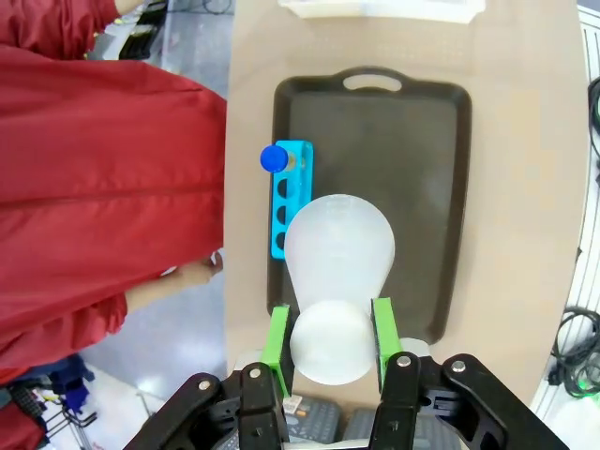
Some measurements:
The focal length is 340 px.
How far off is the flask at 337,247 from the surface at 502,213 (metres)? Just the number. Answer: 0.380
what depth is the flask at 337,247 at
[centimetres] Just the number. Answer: 19.0
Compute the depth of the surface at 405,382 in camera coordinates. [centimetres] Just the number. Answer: 9.3
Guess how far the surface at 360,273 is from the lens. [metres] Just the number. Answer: 0.171
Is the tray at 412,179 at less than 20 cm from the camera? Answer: no
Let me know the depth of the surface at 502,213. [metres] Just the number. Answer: 0.448
